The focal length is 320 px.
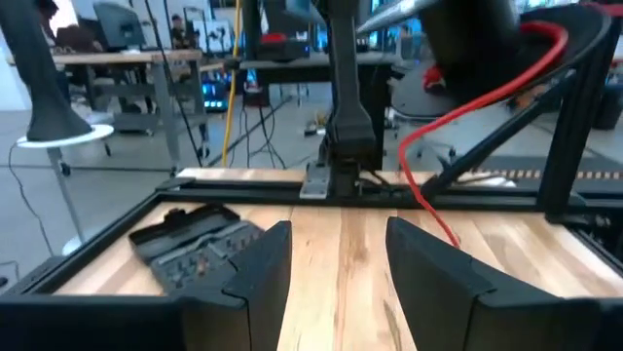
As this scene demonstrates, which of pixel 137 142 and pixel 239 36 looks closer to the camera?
pixel 239 36

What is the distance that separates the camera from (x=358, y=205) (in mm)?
581

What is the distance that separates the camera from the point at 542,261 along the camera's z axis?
0.432m

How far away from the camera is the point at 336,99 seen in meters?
0.526

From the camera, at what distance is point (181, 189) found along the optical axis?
0.642 meters

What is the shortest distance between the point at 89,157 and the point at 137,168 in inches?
31.09

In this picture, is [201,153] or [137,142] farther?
[137,142]

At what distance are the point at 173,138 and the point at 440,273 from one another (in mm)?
2862

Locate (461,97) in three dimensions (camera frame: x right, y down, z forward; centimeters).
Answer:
(5.0, -2.7, 10.6)

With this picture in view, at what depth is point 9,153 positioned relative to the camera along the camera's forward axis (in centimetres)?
322.3

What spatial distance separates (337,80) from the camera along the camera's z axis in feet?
1.708

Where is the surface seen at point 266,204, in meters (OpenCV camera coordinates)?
(-0.091, 0.049, 0.603)

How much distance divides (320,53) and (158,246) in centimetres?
68.4

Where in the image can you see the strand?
(496, 95)

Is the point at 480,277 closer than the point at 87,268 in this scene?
Yes

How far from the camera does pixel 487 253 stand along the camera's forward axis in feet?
1.479

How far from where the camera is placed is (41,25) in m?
1.414

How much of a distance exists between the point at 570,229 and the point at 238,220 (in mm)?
540
